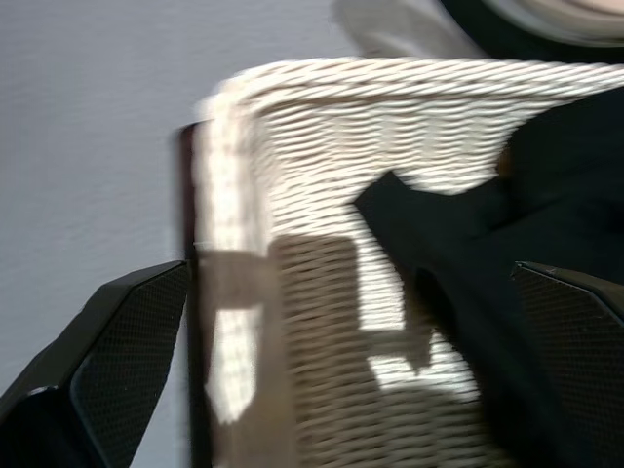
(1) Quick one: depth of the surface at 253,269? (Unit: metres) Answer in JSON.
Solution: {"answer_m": 0.15}
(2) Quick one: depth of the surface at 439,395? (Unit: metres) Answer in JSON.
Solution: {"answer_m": 0.19}
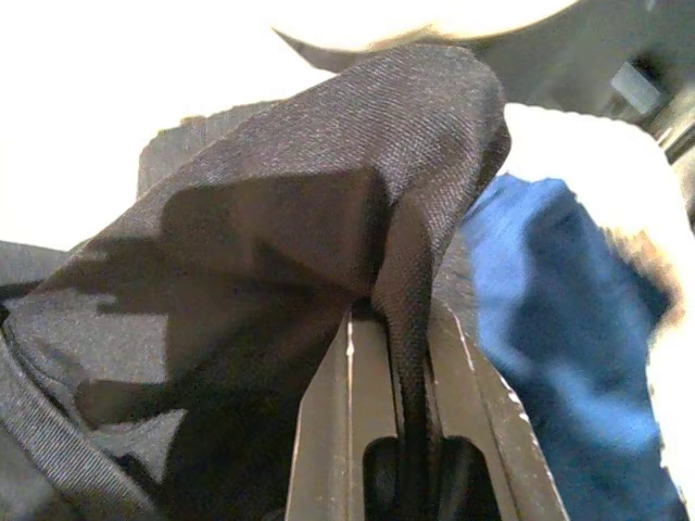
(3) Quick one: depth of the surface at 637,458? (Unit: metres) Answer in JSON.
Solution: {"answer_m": 0.19}
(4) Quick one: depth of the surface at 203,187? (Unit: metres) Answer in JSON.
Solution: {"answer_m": 0.11}
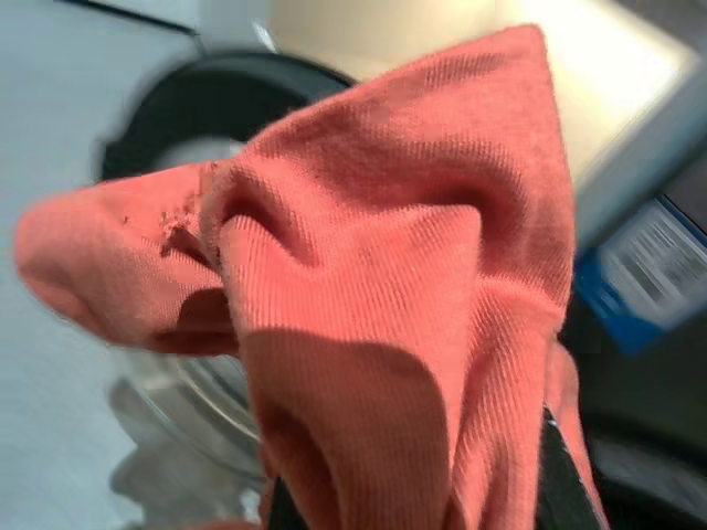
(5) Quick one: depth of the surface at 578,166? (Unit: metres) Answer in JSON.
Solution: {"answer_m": 0.26}
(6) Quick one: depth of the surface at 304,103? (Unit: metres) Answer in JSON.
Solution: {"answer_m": 0.25}
